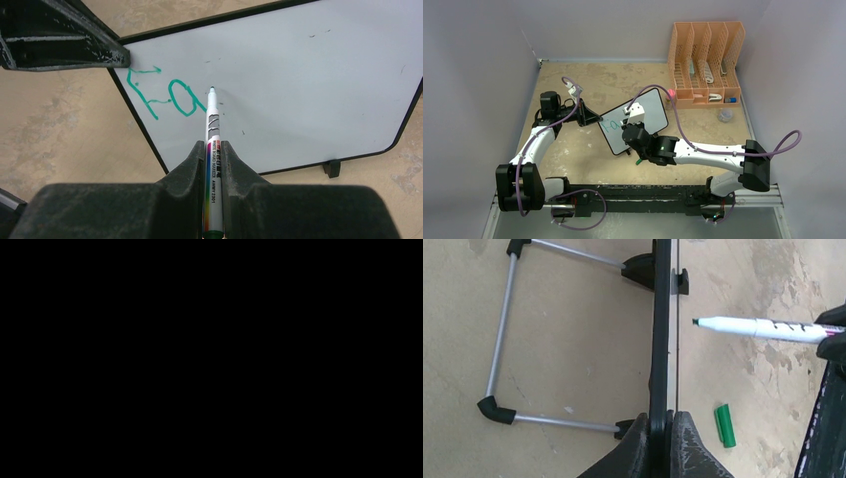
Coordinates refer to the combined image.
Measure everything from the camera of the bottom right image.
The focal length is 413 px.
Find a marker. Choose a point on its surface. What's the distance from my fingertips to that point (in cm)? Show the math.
Where the fingertips would meet: pixel (667, 422), depth ≈ 14.8 cm
Marker: pixel (755, 327), depth ≈ 20.7 cm
Forward = object depth - fingertip depth = 20.7 - 14.8 = 5.9 cm
Right of the fingertips ≈ 4.1 cm
Down from the fingertips ≈ -3.7 cm
Total distance = √(forward² + right² + down²) = √(5.9² + 4.1² + (-3.7)²) = 8.1 cm
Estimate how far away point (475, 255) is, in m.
0.315
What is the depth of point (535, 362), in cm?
31.4
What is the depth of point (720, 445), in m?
0.392
